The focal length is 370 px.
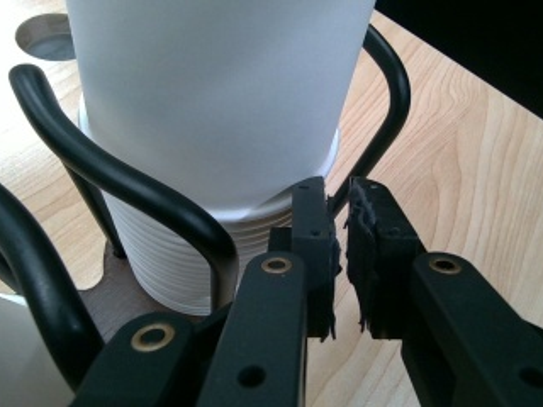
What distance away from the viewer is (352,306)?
20.0 centimetres

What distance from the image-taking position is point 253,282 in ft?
0.220

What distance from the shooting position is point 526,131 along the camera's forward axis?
12.18 inches

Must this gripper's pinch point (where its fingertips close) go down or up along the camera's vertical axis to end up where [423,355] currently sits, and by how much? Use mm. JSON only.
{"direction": "down", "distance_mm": 22}

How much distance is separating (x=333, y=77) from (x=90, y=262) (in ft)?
0.523

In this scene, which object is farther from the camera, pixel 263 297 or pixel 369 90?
pixel 369 90

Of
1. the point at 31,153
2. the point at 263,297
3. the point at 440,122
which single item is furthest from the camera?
the point at 440,122

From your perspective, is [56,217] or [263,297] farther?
[56,217]

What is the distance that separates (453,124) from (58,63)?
29.5 cm

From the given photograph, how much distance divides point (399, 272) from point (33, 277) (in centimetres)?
6.5

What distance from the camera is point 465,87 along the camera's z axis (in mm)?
325

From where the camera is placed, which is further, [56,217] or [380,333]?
[56,217]

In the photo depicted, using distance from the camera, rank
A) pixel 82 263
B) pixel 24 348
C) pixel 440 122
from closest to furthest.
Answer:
pixel 24 348, pixel 82 263, pixel 440 122

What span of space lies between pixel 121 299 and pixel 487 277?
0.698ft

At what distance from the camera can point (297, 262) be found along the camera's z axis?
0.238ft

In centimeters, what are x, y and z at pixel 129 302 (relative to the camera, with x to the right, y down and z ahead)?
(-6.4, 4.6, 17.4)

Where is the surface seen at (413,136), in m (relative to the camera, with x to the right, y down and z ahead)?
(0.111, -0.052, 0.279)

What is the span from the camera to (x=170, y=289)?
146mm

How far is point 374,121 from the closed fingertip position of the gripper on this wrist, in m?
0.191

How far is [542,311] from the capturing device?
21.9 centimetres

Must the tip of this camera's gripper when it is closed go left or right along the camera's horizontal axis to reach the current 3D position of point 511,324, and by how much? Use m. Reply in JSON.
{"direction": "right", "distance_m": 0.018}

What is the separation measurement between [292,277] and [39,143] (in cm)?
20.7

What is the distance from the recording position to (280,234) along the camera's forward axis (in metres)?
0.086

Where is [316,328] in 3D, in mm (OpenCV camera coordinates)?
(10, 27, 79)

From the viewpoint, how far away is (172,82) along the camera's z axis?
0.203ft

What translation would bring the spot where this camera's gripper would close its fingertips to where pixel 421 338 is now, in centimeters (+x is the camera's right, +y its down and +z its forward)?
(1.1, 1.9, -4.3)
